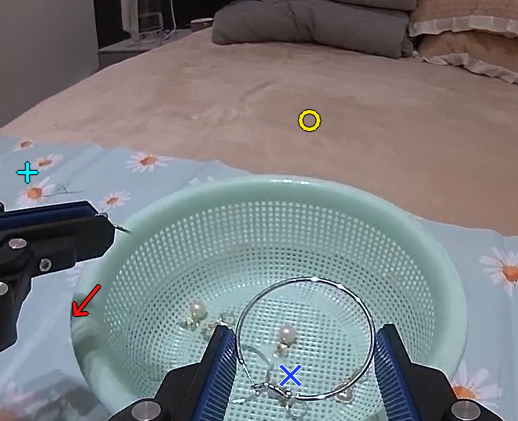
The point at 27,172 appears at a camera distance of 50.1 centimeters.
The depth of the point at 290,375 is 23.3 centimeters.
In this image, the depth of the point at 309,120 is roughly 58.6 centimeters.
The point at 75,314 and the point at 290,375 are 13.6 centimeters apart.
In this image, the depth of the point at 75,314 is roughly 18.0 centimeters.
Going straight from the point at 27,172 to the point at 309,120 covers 42.6 centimeters.
